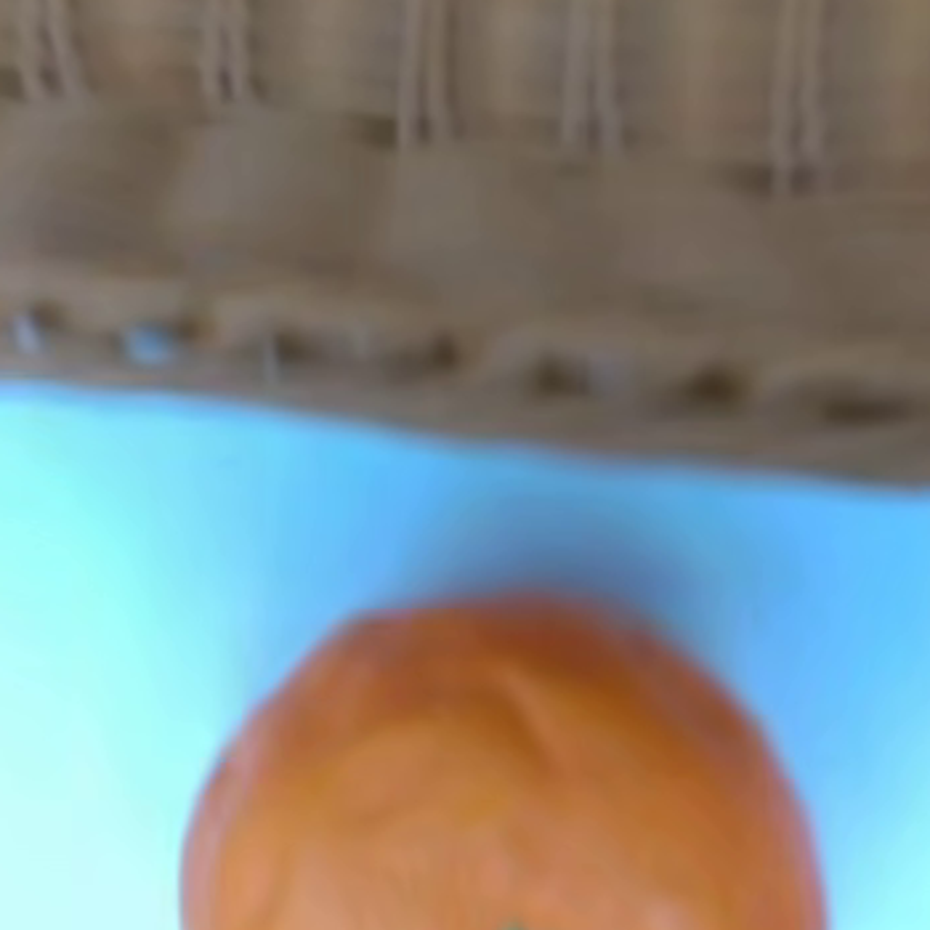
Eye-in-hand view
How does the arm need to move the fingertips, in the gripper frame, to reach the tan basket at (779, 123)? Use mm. In the end effector's own frame, reaching the tan basket at (779, 123) takes a move of 42 mm right, 33 mm up and 98 mm forward.
